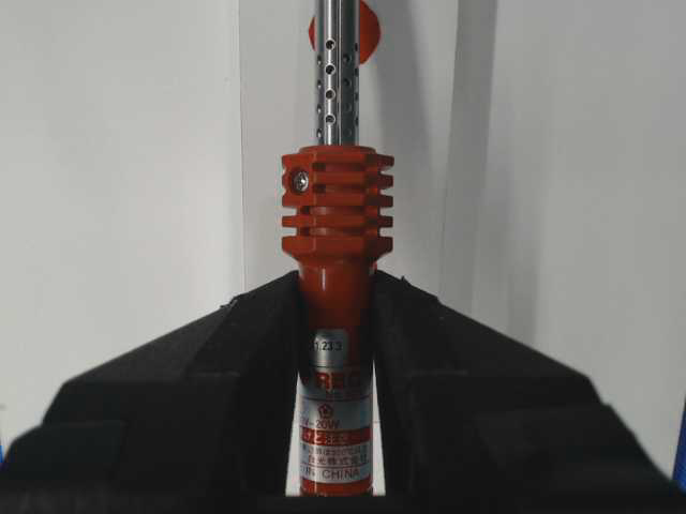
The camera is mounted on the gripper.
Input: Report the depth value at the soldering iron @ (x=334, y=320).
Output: 0.146 m
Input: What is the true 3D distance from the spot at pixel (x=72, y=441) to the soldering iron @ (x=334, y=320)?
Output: 0.081 m
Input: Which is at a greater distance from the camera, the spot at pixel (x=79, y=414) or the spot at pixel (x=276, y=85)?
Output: the spot at pixel (x=276, y=85)
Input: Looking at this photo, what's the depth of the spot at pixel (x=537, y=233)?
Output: 0.209 m
